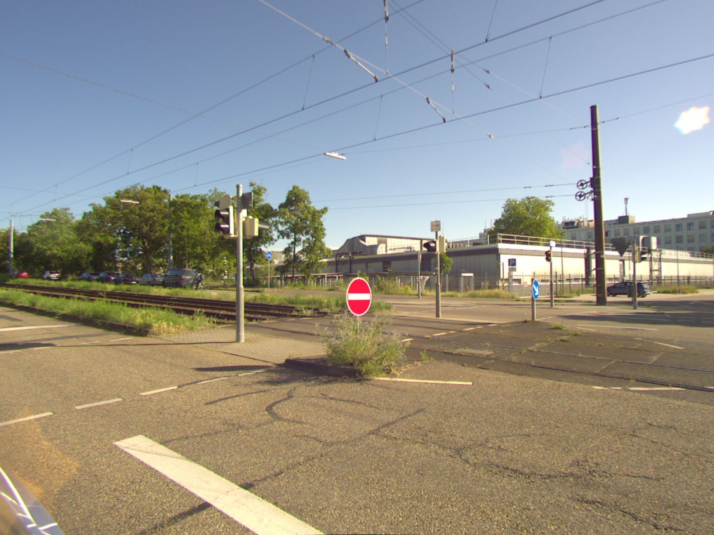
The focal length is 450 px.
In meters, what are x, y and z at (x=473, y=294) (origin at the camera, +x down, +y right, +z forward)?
(1.96, 8.79, 33.51)

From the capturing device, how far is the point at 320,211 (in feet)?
141

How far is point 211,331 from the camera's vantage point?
433 inches

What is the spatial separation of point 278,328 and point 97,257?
76.6 meters

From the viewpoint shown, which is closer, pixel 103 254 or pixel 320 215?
pixel 320 215

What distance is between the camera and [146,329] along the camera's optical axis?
35.4ft

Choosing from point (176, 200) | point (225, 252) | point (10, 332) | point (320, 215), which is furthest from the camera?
point (176, 200)

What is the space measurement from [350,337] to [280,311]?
8.75 meters

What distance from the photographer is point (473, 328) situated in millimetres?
11792

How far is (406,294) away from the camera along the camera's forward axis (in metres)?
33.8

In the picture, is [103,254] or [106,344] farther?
[103,254]

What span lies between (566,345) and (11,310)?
20.7 m

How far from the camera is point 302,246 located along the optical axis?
45.5 metres

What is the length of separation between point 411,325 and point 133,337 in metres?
7.05

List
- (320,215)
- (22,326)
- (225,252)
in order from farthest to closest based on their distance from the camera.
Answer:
(225,252) > (320,215) > (22,326)

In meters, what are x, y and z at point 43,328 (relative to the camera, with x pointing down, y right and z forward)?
(1.66, -8.77, 12.61)

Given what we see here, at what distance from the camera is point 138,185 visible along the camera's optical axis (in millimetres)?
59916

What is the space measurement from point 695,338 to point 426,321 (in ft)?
21.9

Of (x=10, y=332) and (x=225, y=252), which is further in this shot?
(x=225, y=252)

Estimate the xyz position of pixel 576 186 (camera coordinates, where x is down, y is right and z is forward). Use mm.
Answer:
(-4598, 12759, 25659)

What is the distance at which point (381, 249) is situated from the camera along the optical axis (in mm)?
68443

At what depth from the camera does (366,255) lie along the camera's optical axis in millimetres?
76344

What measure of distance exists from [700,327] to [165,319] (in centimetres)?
1465
